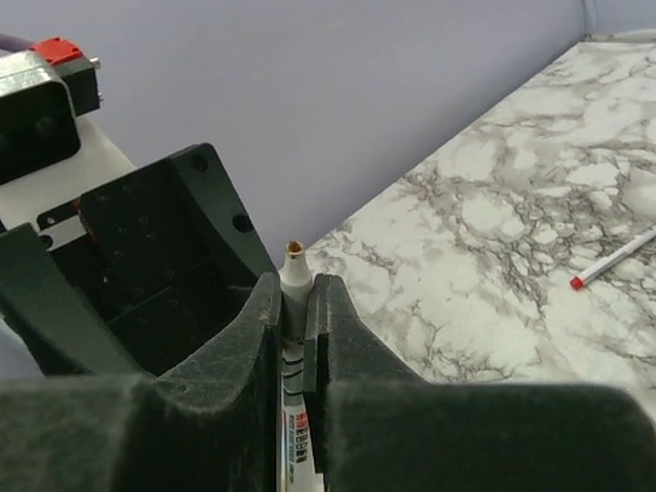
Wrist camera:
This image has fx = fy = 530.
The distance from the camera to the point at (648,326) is 16 inches.
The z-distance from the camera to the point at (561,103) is 28 inches.
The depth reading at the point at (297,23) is 27 inches.
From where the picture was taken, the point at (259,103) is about 28 inches away.
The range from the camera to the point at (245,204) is 30 inches.
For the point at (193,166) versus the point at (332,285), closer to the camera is the point at (332,285).
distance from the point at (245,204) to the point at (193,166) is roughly 21 inches
